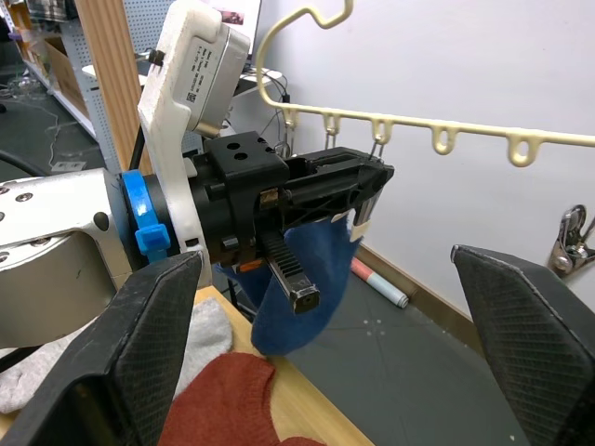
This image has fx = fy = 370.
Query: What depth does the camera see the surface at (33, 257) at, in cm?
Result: Around 12.1 cm
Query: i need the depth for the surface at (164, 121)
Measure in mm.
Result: Around 139 mm
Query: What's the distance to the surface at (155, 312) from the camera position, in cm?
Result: Around 7.2 cm
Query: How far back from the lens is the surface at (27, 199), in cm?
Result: Around 14.0 cm
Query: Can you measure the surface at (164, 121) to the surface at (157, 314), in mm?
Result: Around 91 mm
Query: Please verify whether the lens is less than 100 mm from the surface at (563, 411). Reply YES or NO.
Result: YES
